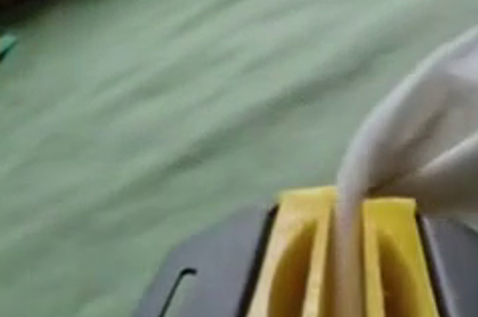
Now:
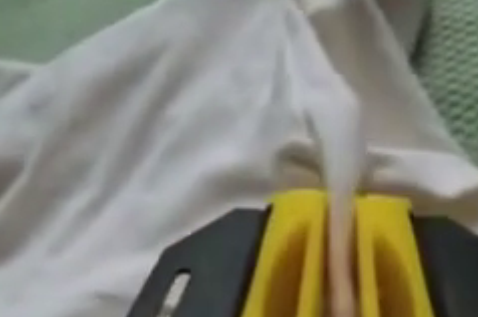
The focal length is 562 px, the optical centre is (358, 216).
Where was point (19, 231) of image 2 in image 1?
out of view
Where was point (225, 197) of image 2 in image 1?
out of view
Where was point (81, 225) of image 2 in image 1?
out of view
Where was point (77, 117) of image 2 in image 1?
out of view
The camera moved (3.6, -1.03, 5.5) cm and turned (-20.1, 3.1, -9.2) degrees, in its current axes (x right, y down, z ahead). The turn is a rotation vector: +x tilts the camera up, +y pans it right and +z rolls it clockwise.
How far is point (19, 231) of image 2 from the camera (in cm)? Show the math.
Match in image 1: out of view, so can't triangulate
Depth by eye ~ 27.4 cm
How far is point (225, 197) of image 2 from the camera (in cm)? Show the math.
Match in image 1: out of view, so can't triangulate
Depth by eye ~ 26.3 cm
